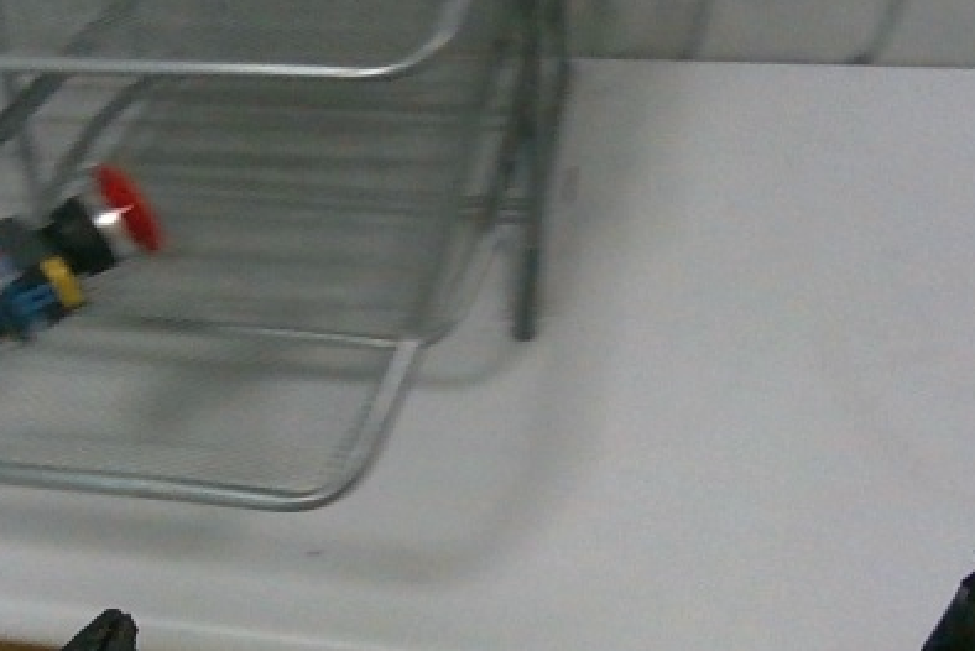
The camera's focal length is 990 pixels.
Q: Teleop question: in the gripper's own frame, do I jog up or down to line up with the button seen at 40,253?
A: down
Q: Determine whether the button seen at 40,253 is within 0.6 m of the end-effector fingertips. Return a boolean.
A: true
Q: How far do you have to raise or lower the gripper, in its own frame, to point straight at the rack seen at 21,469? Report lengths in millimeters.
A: 105 mm down
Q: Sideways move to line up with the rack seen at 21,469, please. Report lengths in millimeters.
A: 133 mm left
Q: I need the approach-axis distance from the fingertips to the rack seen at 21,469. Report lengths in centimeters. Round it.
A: 18 cm
